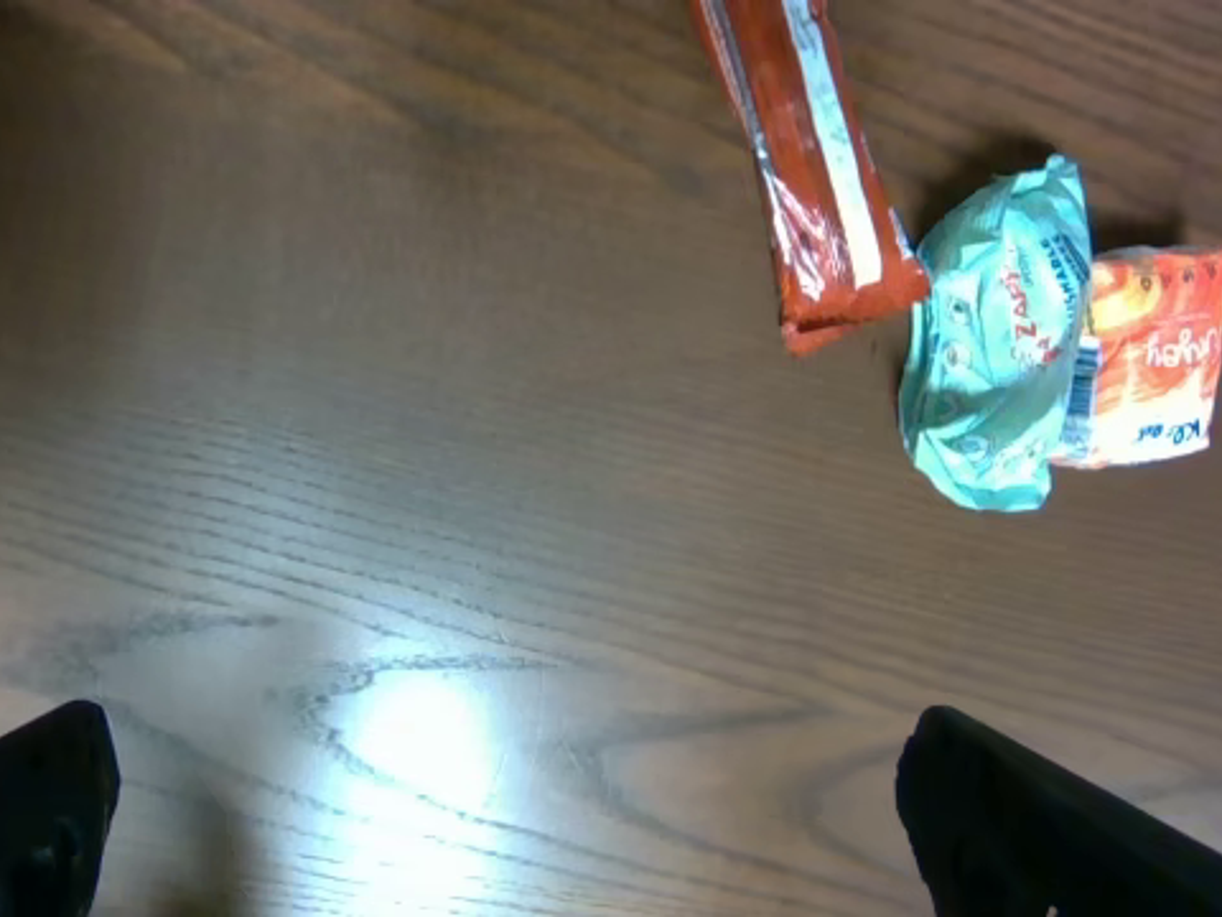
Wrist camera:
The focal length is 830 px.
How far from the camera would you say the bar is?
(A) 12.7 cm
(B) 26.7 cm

(B)

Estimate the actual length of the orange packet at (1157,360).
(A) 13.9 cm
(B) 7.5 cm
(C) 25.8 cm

(B)

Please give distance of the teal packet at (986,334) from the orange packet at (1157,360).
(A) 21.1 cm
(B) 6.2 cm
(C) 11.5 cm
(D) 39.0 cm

(B)

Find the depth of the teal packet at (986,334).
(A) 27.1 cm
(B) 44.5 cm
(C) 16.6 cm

(A)

